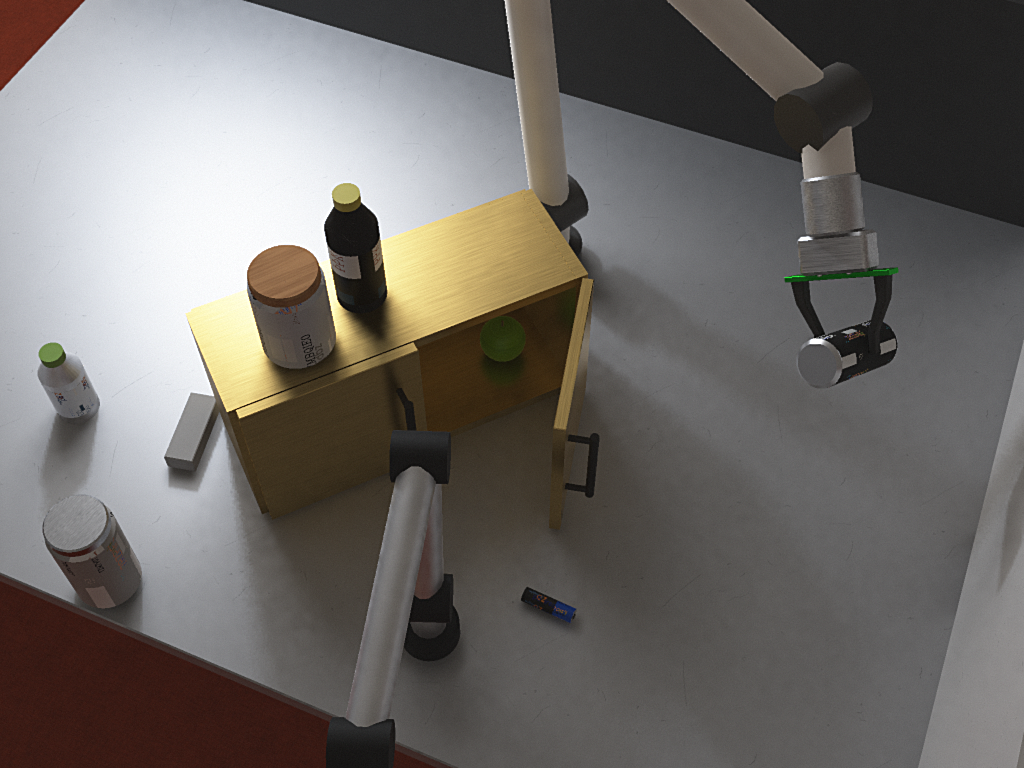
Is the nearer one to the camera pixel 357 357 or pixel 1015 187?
pixel 357 357

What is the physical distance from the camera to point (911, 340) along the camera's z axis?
1742mm

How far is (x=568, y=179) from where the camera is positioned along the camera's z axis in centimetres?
172.6

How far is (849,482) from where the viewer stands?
161.7 centimetres

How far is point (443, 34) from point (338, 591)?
3.094ft

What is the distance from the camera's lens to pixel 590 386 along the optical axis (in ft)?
5.582

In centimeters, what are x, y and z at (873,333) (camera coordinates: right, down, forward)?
(38.1, -5.3, 134.6)

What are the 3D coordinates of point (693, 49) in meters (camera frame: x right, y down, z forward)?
(0.262, -0.483, 1.844)

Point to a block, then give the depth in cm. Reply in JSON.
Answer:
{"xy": [192, 432], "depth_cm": 163.3}

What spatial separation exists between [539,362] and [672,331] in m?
0.194

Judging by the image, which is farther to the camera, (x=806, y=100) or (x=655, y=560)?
(x=655, y=560)

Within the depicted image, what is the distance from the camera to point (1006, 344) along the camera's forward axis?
5.702ft

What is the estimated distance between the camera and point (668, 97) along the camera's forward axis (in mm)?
1935

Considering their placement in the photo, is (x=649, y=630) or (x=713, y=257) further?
(x=713, y=257)

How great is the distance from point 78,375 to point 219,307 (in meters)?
0.255

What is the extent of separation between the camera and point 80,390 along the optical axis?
64.04 inches

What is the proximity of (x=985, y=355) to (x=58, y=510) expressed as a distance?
1199 mm

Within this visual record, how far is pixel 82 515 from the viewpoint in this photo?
4.682 ft
